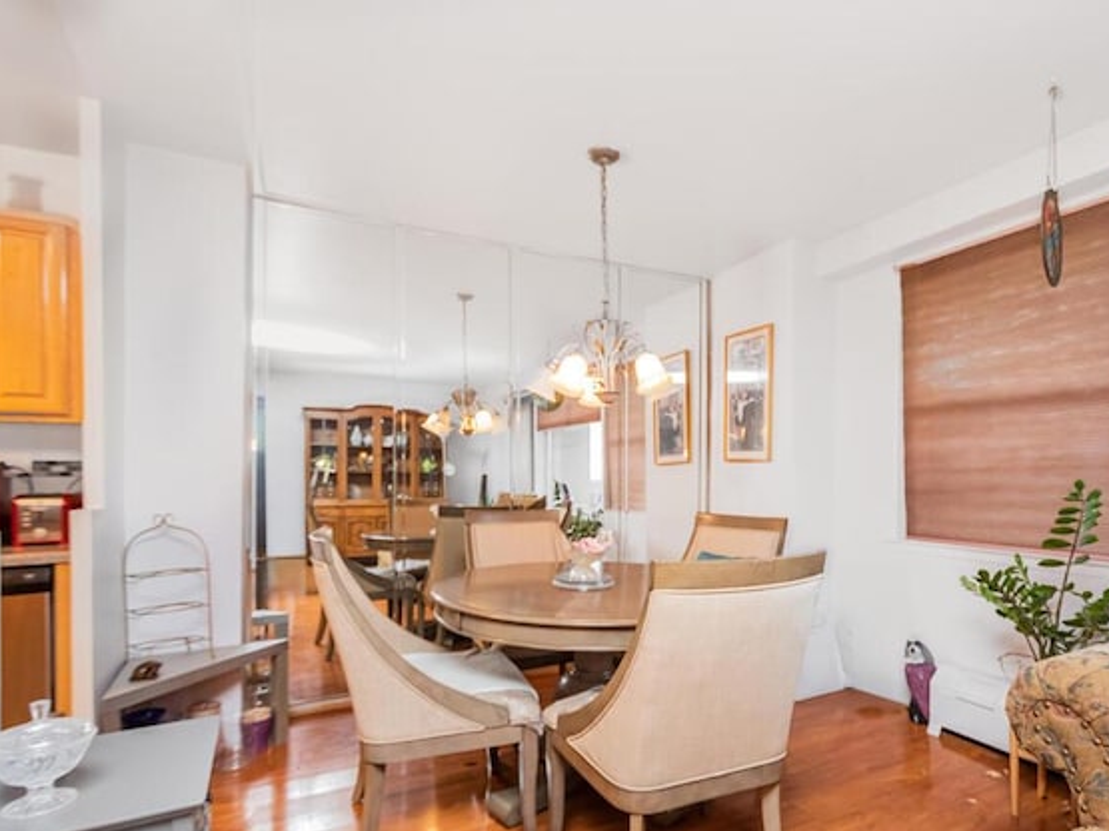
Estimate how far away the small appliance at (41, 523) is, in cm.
213.5
